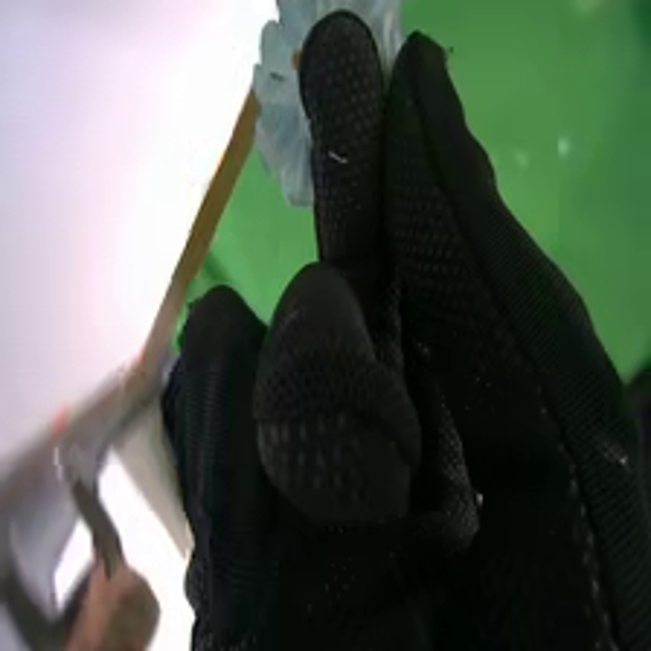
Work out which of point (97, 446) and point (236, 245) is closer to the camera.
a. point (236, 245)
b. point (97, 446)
a
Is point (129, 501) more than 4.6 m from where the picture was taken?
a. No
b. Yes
a
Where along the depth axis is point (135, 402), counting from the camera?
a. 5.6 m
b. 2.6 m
b
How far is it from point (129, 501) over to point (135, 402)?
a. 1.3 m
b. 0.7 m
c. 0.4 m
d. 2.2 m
c
